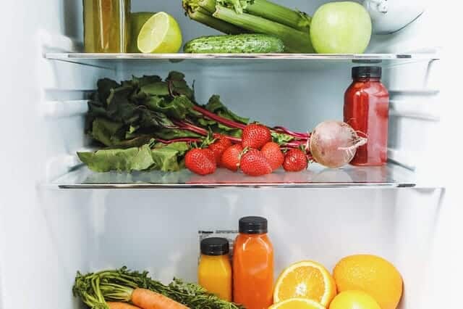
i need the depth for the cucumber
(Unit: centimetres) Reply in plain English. The estimated depth of the cucumber from the camera is 113.0 centimeters.
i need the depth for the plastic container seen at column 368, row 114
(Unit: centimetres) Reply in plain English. The estimated depth of the plastic container seen at column 368, row 114 from the camera is 117.6 centimeters.
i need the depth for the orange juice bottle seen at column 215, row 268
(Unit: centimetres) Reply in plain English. The estimated depth of the orange juice bottle seen at column 215, row 268 from the camera is 120.6 centimeters.
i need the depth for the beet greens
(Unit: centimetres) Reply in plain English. The estimated depth of the beet greens from the camera is 120.0 centimeters.
